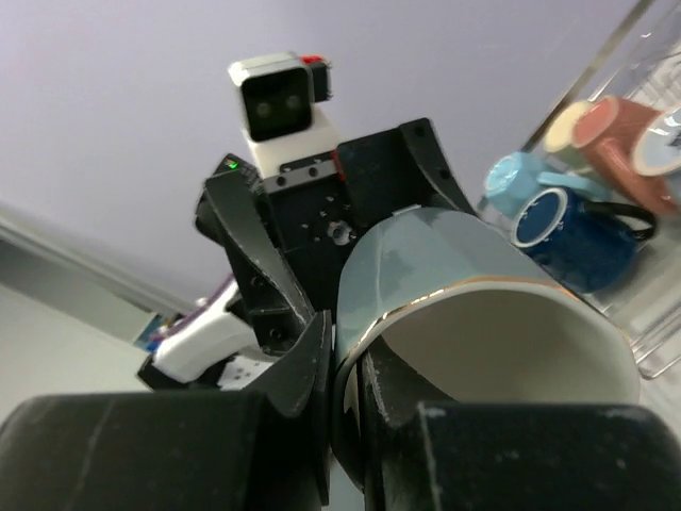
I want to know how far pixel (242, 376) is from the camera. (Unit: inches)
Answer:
Close to 20.5 in.
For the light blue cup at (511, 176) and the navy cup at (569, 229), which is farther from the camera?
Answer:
The light blue cup is deeper.
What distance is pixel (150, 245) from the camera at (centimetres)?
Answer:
Its depth is about 73.8 cm.
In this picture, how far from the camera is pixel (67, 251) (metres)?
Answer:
0.742 m from the camera.
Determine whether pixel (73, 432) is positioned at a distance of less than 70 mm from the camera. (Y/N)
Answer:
Y
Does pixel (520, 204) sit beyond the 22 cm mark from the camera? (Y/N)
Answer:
Y
